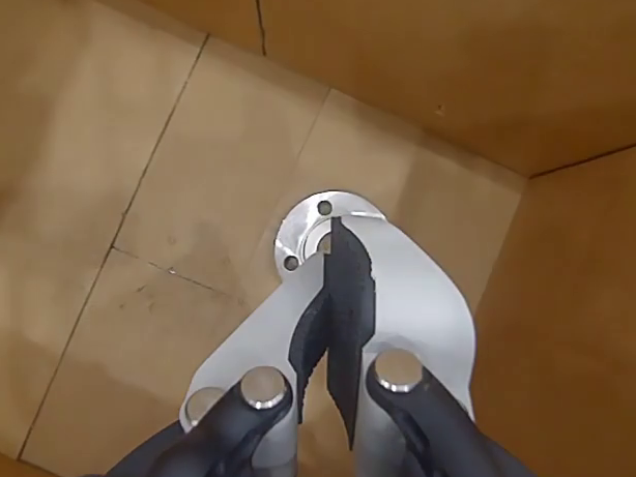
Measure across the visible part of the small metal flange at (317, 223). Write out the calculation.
Real span: about 4.9 cm
Edges: (274, 249), (363, 197)
Span in pixels = sqrt((363 - 274)^2 + (249 - 197)^2) = 103 px
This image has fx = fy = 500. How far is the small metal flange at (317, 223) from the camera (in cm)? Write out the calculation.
Distance from the camera = focal length * real span / span in pixels = 500 * 4.9 / 103 = 23.8 cm
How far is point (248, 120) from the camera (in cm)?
23.7
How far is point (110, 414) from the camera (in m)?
0.24
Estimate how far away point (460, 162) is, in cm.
24.3
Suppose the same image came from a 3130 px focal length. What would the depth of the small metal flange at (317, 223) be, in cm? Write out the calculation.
Distance from the camera = focal length * real span / span in pixels = 3130 * 4.9 / 103 = 148.9 cm
